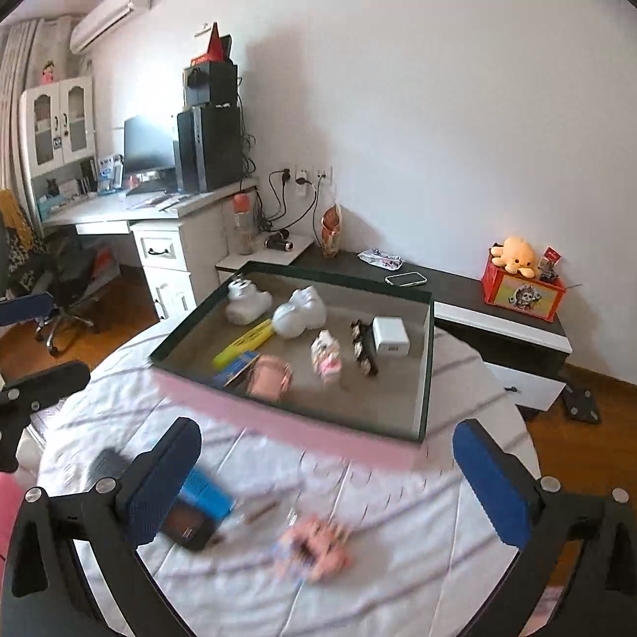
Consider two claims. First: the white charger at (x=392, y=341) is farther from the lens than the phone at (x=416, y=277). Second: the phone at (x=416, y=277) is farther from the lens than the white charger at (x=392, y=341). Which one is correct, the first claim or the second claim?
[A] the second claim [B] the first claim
[A]
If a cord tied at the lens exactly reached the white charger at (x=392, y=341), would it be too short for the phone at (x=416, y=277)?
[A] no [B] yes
[B]
